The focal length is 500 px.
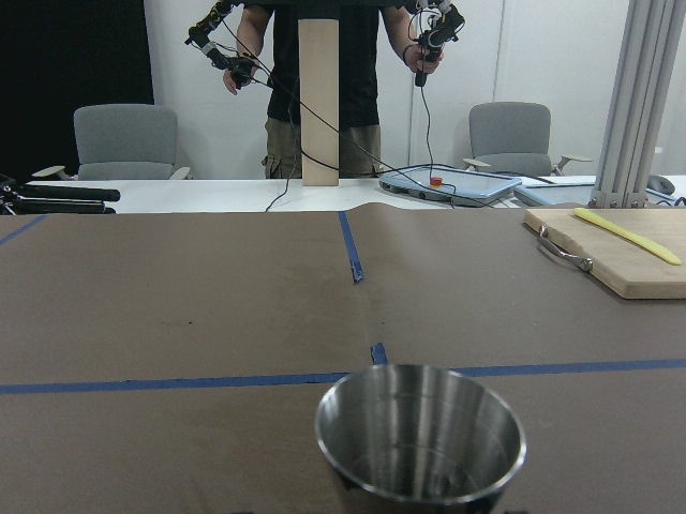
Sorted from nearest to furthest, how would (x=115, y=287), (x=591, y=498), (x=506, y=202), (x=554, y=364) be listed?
(x=591, y=498)
(x=554, y=364)
(x=115, y=287)
(x=506, y=202)

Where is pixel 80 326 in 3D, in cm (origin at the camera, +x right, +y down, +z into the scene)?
(-20.8, 5.3, 39.5)

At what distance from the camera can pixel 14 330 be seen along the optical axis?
389 mm

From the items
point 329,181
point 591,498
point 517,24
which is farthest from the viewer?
point 517,24

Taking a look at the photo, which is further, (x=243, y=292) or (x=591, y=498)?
(x=243, y=292)

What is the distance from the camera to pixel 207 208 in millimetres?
1090

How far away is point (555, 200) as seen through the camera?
105.9cm

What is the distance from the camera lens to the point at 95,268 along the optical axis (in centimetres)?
50.7

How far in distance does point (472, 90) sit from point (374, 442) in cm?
262.6

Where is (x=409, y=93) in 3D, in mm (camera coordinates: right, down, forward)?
(331, -830, 2486)

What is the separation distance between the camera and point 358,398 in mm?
138

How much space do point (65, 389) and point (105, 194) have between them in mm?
734

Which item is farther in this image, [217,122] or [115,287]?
[217,122]

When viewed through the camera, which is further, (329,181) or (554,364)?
(329,181)

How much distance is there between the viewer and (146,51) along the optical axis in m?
2.20

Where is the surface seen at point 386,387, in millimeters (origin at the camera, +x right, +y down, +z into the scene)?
(12, 36, 141)

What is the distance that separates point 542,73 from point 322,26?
1.77 metres

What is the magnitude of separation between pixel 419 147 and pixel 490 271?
7.170ft

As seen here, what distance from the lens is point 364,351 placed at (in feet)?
1.19

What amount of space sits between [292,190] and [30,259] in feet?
2.53

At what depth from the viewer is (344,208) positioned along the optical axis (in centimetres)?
110.7

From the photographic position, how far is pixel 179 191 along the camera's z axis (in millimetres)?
1232

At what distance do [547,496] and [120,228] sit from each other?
0.56 metres
